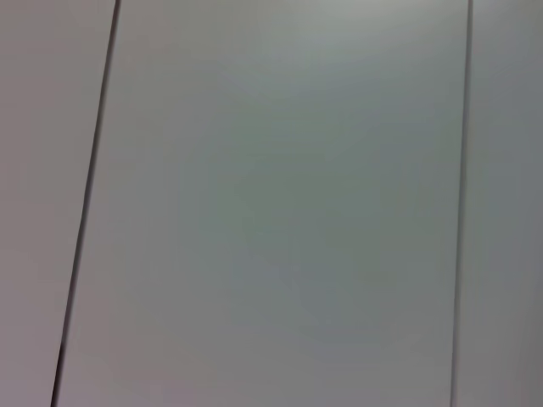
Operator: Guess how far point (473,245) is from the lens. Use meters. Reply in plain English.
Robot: The depth of point (473,245) is 0.558 m.
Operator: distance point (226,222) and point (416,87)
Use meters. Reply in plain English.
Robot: Going straight from point (226,222) to point (416,87) covers 0.261 m.
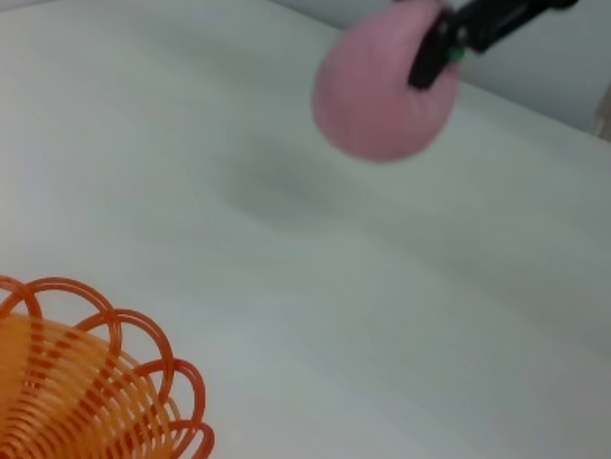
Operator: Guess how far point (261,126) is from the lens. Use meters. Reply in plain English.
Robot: The depth of point (261,126) is 0.596 m.
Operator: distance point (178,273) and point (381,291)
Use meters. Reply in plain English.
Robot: Going straight from point (178,273) to point (381,291) covers 0.104 m.
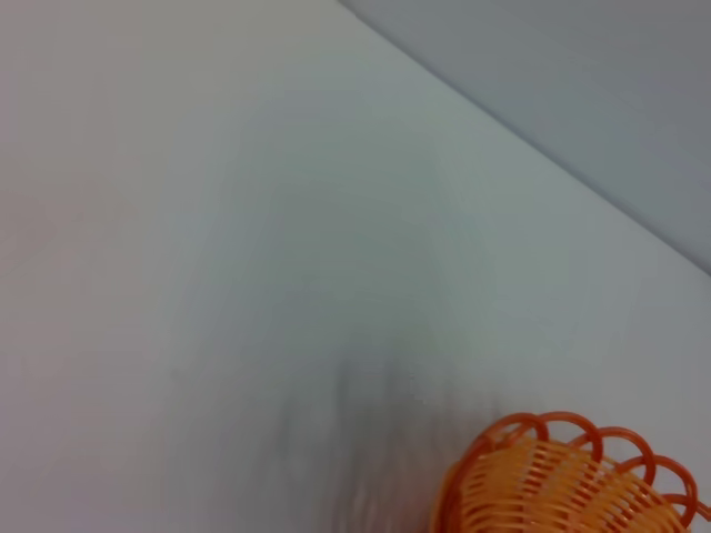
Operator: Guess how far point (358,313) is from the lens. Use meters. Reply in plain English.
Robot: The depth of point (358,313) is 0.254 m.
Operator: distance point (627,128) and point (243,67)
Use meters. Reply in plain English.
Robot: Going straight from point (627,128) to point (243,67) covers 0.247 m.
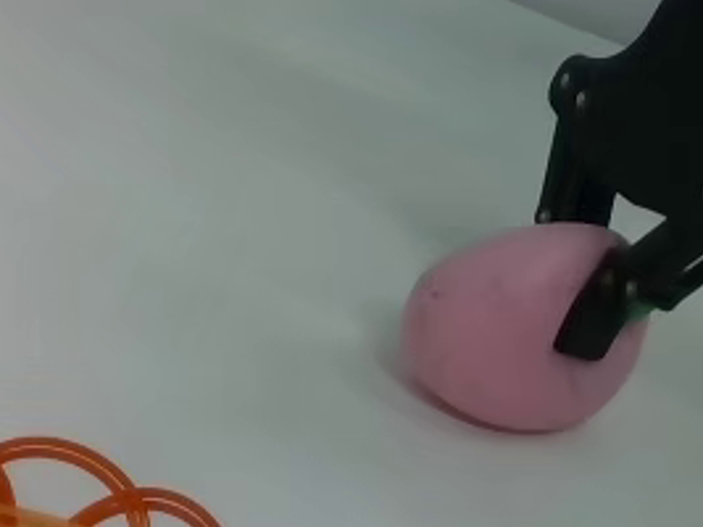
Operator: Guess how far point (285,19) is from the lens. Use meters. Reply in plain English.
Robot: The depth of point (285,19) is 0.721 m.
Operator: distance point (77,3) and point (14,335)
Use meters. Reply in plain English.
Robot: Going straight from point (77,3) to point (14,335) covers 0.269 m.
